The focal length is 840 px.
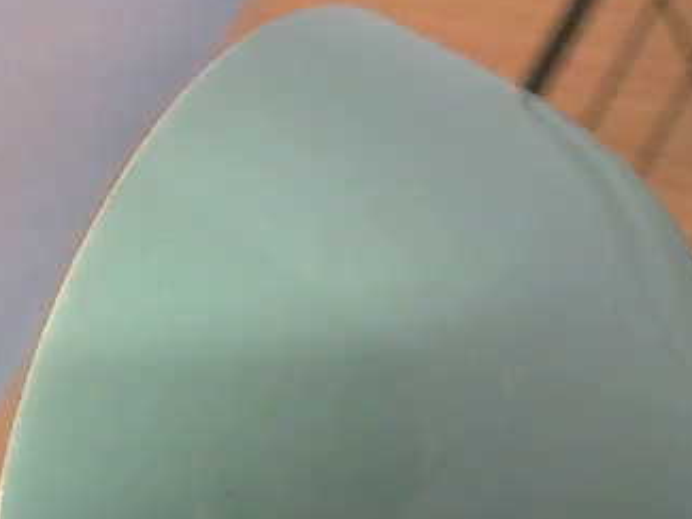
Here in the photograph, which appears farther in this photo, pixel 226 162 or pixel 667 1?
pixel 667 1

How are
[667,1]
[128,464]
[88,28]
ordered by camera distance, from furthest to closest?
[88,28] > [667,1] > [128,464]

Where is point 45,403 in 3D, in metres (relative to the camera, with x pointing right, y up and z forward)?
(-0.025, -0.012, 0.071)

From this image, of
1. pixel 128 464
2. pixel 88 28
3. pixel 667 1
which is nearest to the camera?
pixel 128 464

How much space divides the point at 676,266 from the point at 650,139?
0.386m

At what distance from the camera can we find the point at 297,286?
0.245ft

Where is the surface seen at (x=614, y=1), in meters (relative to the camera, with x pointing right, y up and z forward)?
(0.162, 0.156, 0.503)

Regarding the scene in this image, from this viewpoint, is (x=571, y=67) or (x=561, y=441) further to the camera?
(x=571, y=67)

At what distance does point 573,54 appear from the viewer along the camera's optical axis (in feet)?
1.645

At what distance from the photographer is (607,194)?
8.9cm

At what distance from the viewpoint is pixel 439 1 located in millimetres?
587

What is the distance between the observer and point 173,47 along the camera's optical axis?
759 mm

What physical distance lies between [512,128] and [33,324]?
2.390 ft

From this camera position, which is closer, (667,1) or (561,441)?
(561,441)

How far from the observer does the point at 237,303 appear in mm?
74

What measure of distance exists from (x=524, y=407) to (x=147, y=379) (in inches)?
1.34

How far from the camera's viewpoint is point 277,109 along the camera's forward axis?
0.082m

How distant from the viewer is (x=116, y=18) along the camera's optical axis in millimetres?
718

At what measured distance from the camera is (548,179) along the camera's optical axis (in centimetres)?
8.6

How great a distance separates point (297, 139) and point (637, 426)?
43 millimetres

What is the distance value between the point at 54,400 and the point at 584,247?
0.052m

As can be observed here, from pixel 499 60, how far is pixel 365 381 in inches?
19.27

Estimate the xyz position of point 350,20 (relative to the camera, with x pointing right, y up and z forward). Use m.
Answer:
(0.001, 0.026, 0.093)
